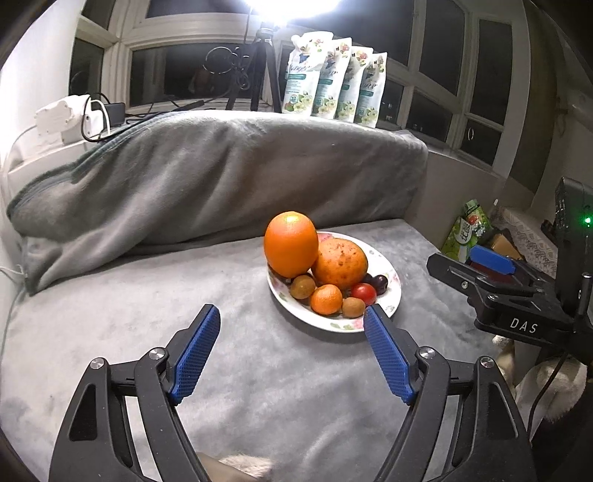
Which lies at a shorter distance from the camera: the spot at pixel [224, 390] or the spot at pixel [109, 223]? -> The spot at pixel [224, 390].
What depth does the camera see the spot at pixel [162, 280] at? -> ~27.0 cm.
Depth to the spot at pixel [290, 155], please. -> ~31.7 cm.
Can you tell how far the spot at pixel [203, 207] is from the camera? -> ~30.3 cm.
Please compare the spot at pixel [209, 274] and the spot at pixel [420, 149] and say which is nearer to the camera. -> The spot at pixel [209, 274].
